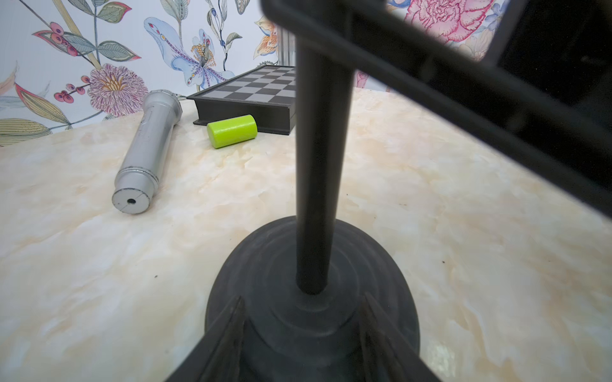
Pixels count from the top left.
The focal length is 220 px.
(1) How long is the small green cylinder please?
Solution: 6.0 centimeters
